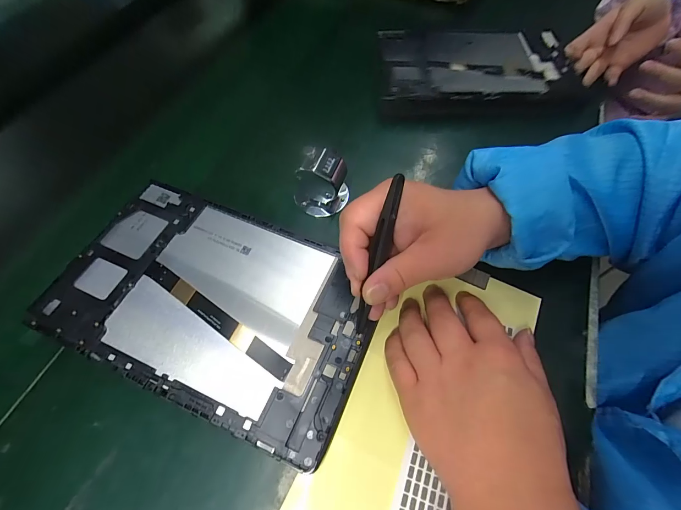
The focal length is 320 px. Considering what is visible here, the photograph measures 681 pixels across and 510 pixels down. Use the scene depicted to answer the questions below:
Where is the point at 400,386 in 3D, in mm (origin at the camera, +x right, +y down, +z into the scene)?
(42, 92, 228)

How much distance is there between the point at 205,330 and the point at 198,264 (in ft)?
0.186

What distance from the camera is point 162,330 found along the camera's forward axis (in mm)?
238

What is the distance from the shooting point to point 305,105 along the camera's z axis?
449 millimetres

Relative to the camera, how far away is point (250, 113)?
1.515ft

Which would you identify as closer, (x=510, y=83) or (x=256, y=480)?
(x=256, y=480)

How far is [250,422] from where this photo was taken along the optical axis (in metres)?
0.210

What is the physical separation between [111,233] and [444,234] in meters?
0.270

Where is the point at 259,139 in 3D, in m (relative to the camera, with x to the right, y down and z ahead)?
(-0.117, -0.168, 0.468)

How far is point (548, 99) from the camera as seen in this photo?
37.7 cm

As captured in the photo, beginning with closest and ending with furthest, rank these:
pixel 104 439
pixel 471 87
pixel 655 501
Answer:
pixel 655 501 < pixel 104 439 < pixel 471 87

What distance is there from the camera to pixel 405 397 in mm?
224

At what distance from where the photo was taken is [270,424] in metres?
0.207

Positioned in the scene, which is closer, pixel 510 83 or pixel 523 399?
pixel 523 399

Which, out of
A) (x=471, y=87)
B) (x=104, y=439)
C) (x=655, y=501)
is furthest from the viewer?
(x=471, y=87)

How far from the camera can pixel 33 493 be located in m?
0.212

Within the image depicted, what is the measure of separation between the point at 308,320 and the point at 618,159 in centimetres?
26.1

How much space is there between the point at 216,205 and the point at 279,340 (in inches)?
5.42

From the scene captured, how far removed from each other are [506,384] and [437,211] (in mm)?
115

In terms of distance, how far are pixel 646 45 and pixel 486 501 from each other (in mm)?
568

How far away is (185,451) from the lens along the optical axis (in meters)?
0.223

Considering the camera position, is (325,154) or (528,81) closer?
(325,154)

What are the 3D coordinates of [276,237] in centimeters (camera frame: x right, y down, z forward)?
(-5.6, -1.5, 28.0)
